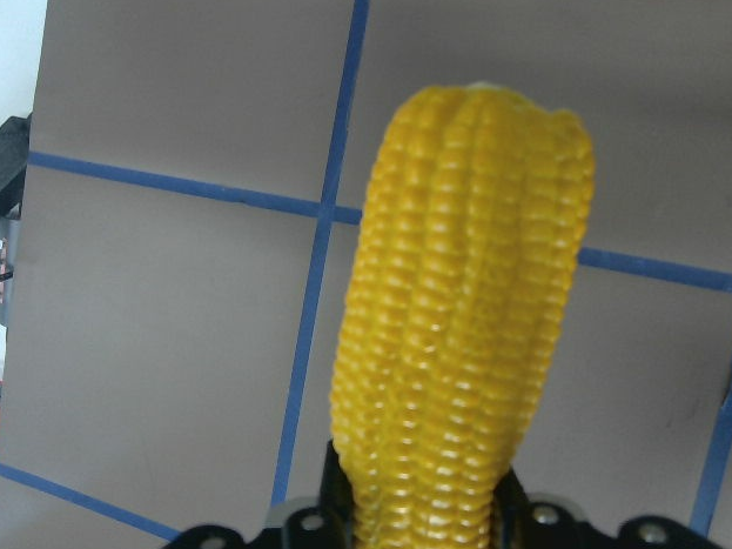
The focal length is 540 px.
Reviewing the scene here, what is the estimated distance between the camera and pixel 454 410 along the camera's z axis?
114 millimetres

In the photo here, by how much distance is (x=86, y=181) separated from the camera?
386mm

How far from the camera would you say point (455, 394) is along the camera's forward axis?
11.3 cm

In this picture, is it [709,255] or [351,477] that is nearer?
[351,477]

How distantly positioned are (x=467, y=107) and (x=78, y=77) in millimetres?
368

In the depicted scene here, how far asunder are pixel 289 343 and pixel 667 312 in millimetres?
218

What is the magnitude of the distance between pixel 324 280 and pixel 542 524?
24.2 centimetres

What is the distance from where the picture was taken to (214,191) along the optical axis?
0.36 metres

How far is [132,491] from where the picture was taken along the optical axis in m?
0.39

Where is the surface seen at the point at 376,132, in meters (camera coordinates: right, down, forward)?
(0.006, -0.085, 0.325)

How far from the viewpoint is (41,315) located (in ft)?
1.32

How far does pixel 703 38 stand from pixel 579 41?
6.0cm

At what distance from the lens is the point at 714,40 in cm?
27.3

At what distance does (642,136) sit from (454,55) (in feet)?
0.37

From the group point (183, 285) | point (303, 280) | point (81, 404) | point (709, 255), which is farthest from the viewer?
point (81, 404)

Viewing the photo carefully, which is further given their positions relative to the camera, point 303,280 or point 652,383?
point 303,280

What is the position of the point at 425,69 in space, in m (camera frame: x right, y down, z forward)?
(0.035, -0.119, 0.315)

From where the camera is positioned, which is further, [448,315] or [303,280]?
[303,280]

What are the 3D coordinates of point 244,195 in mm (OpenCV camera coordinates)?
(-78, -51, 352)

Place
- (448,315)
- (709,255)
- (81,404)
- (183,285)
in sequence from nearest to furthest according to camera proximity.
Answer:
(448,315), (709,255), (183,285), (81,404)

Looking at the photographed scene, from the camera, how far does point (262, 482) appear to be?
1.168 ft

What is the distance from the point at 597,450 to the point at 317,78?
270 mm

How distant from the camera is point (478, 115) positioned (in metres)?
0.11
